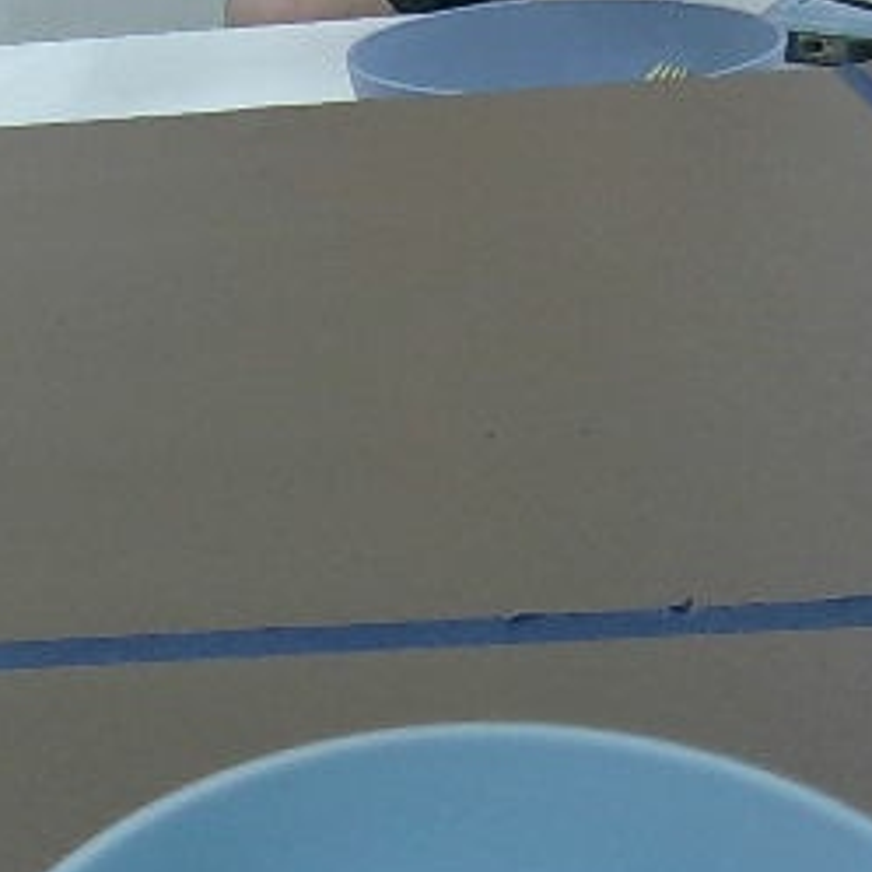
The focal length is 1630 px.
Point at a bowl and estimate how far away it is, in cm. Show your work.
Pixel: (586, 40)
Opposite edges: (347, 57), (777, 26)
Size in the image = sqrt((777 - 347)^2 + (57 - 26)^2) = 431 px
True size ≈ 19.8 cm
Depth = focal length * true size / size in the image = 1630 * 19.8 / 431 = 74.9 cm
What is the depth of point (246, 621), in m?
0.317
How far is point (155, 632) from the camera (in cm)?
31.6
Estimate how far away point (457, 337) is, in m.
0.433
